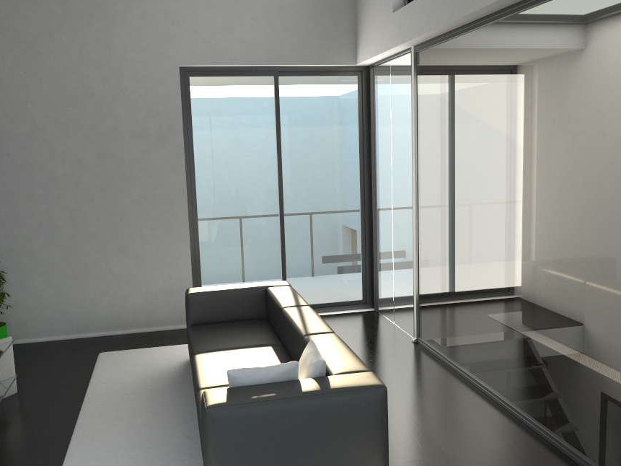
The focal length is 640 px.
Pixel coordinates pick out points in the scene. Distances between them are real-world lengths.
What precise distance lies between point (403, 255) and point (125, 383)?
2817 mm

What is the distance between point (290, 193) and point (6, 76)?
299 centimetres

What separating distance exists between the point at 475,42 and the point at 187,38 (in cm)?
310

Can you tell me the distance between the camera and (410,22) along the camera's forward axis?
531cm

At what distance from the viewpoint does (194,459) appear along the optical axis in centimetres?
386

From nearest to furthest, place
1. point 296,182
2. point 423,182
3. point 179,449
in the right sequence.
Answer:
1. point 179,449
2. point 423,182
3. point 296,182

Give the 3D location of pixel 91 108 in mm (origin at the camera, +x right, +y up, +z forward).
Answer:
(-2151, 1220, 6302)

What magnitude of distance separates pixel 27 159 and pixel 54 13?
1411mm

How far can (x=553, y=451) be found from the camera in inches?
150

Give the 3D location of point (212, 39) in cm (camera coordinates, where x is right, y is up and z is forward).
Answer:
(-99, 195, 647)

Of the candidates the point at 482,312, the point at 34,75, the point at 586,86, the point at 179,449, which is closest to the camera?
the point at 586,86

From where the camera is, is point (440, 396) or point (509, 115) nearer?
point (509, 115)

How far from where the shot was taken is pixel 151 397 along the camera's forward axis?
15.9 feet

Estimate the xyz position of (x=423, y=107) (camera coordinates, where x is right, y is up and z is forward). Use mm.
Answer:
(978, 1080, 5526)

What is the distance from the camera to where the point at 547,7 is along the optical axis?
145 inches

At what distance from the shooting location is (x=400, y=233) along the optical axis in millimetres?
6290

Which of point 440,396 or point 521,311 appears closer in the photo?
point 521,311

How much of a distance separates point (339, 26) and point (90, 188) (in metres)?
3.05

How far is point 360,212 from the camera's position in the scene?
717 centimetres

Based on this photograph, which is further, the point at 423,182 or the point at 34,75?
the point at 34,75

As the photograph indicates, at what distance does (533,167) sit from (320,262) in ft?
11.6

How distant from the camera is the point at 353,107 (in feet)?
23.0

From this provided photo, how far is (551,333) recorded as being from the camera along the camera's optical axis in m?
3.84
